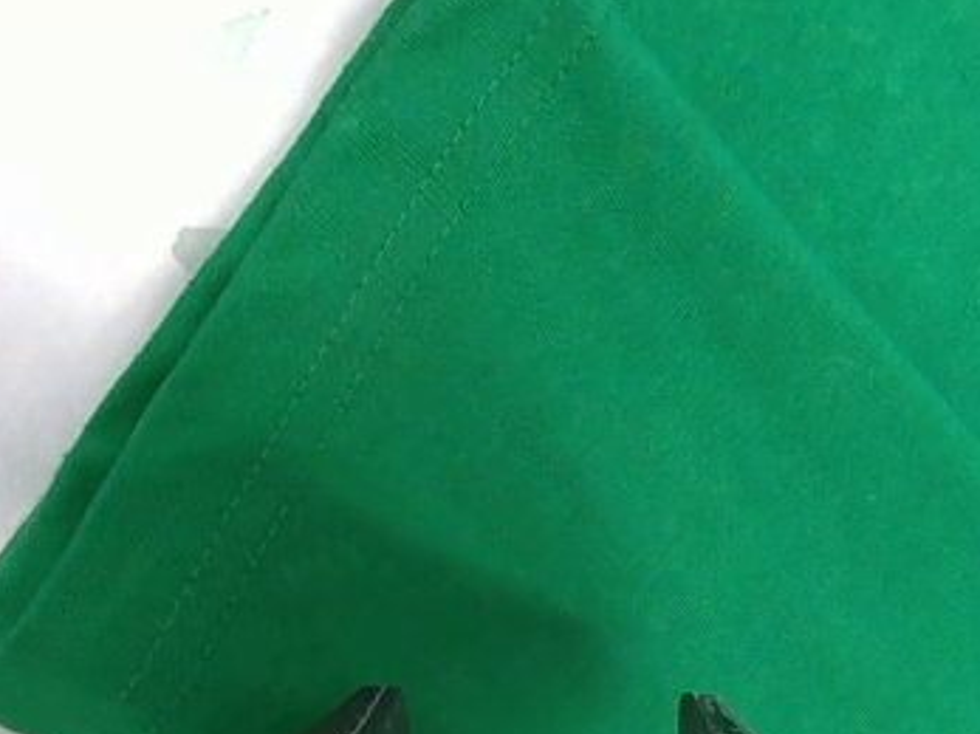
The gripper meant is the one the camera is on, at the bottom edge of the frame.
the green cloth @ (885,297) along-axis offset from the jaw tips = 6.3 centimeters
sideways alignment to the green cloth = right 5.4 centimeters
